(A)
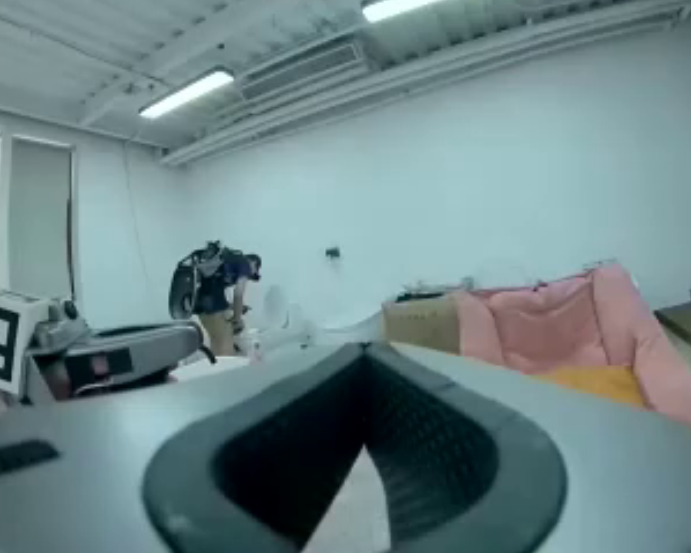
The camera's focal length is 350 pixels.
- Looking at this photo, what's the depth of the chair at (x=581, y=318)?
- 1.10 m.
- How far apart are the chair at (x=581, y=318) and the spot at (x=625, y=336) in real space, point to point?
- 0.17 m.
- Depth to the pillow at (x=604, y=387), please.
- 0.85 m.
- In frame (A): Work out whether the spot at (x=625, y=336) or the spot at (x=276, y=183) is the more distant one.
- The spot at (x=276, y=183).
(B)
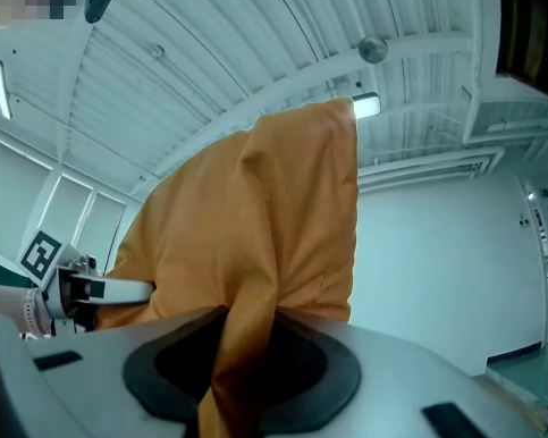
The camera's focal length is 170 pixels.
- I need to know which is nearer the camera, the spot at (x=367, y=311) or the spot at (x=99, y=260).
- The spot at (x=367, y=311).
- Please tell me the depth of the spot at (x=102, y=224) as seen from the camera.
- 2.63 m.
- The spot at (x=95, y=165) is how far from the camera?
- 2.19 m.
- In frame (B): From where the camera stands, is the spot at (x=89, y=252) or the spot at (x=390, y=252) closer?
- The spot at (x=390, y=252).
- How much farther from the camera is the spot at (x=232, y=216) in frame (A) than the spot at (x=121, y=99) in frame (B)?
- 2.91 m.
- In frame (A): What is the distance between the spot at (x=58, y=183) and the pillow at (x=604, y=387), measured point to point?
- 4.70 m.
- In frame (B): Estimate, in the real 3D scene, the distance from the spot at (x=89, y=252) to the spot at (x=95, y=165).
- 1.82 m.
